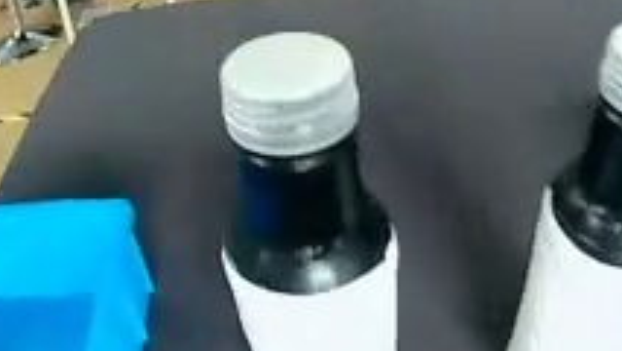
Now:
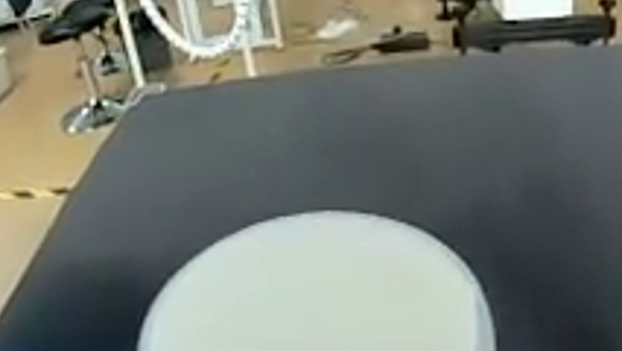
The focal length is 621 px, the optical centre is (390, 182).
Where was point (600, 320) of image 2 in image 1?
[466, 182]
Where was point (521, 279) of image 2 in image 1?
[407, 153]
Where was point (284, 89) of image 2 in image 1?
[217, 12]
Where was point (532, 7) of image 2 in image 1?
out of view
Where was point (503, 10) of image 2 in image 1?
out of view
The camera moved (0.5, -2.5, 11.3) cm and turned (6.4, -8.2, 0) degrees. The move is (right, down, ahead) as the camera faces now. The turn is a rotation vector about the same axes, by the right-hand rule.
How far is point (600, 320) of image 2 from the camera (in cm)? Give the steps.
Match in image 1: (466, 182)
Lens distortion: too large to triangulate
Depth by eye ≈ 31.3 cm
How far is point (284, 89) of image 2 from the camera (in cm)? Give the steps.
Match in image 1: (217, 12)
Lens distortion: too large to triangulate
Depth by eye ≈ 57.9 cm
